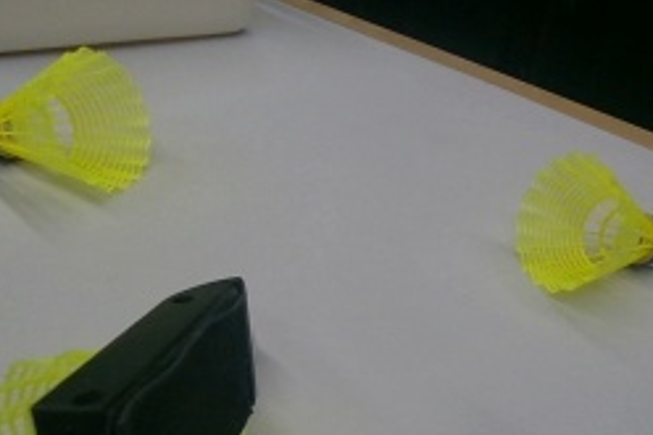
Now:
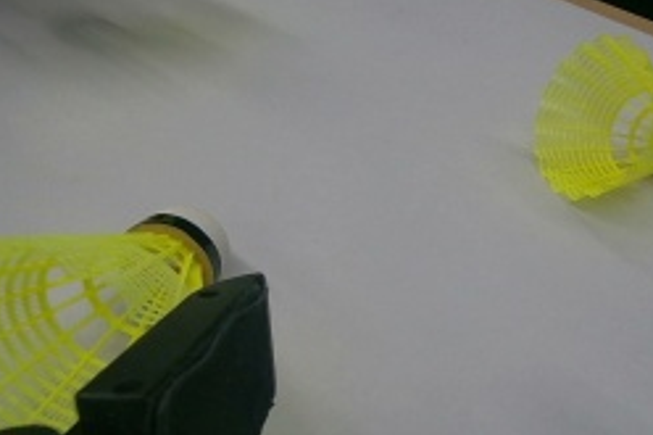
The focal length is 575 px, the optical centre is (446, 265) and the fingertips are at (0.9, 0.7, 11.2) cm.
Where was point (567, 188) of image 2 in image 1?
[546, 281]
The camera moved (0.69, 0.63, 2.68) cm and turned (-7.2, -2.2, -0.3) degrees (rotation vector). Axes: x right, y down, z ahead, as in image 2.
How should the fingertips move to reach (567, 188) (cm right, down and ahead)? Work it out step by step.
Match in image 1: (546, 281)
Lens distortion: small
Corrected for the turn = (546, 281) rotated by (7.2, 2.2, 0.3) degrees = (570, 209)
Shift in y = 209 - 188 = 21 px
Pixels from centre = 209 - 265 = -56 px
Depth = (focal length * move down - pixels from centre * move ahead) / shift = (575 * 0.63 - (-56) * 2.68) / 21 = (362.25 - (-150.08)) / 21 = 512.33 / 21 = 24.4 cm
Right of the camera = (x - centre x) * depth / focal length = (567 - 446) * 24.4 / 575 = 5.1 cm
Down from the camera = (y - centre y) * depth / focal length = (188 - 265) * 24.4 / 575 = -3.3 cm
From the fingertips = (right, down, depth) - fingertips = (5.1, -3.3, 24.4) - (0.9, 0.7, 11.2) = (4.2, -4.0, 13.2) cm
Would closing now pinch that exact spot? no
